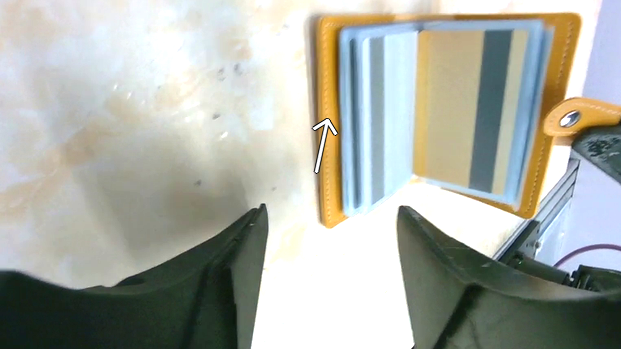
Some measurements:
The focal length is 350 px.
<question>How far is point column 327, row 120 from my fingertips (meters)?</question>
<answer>0.044</answer>
